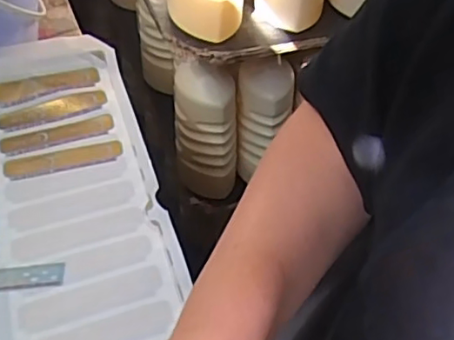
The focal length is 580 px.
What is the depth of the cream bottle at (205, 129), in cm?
74.9
